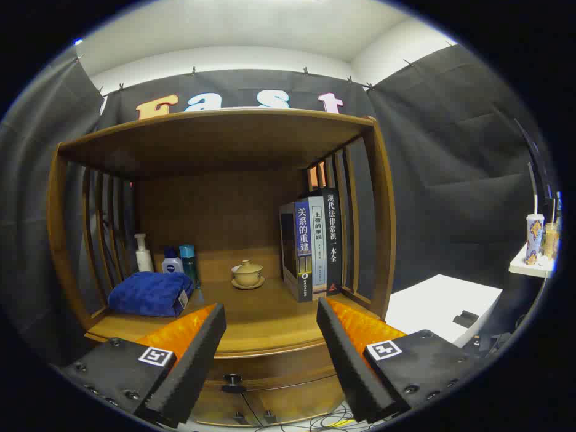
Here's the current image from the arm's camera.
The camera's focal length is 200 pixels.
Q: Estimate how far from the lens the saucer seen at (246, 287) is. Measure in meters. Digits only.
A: 0.483
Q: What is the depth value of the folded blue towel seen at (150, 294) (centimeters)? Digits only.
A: 31.5
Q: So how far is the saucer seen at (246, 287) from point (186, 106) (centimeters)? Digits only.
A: 110.2
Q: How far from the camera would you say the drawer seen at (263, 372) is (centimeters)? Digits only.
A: 24.1
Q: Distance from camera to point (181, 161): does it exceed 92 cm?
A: nope
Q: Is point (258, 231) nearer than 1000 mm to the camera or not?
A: yep
